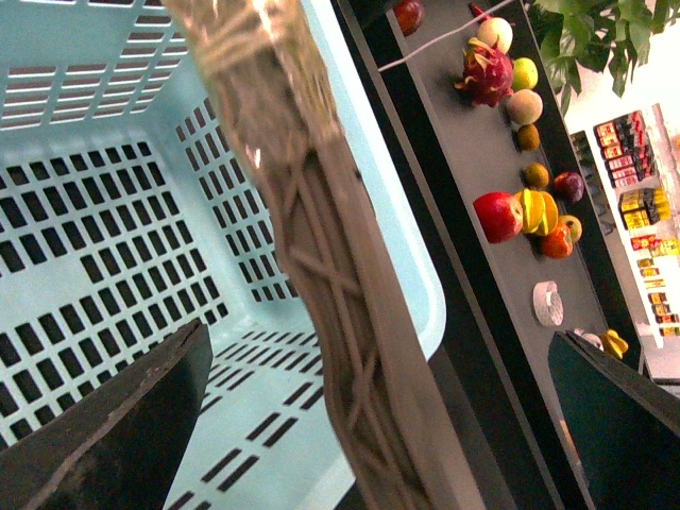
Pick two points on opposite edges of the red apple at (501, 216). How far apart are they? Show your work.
True size ≈ 9.1 cm
Edges: (492, 193), (510, 238)
Apparent size = sqrt((510 - 492)^2 + (238 - 193)^2) = 48 px
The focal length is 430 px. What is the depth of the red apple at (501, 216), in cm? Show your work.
Depth = focal length * true size / apparent size = 430 * 9.1 / 48 = 81.5 cm
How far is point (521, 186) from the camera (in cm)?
103.5
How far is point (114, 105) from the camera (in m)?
0.325
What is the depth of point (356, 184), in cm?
6.9
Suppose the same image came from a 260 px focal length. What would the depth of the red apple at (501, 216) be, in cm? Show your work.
Depth = focal length * true size / apparent size = 260 * 9.1 / 48 = 49.3 cm
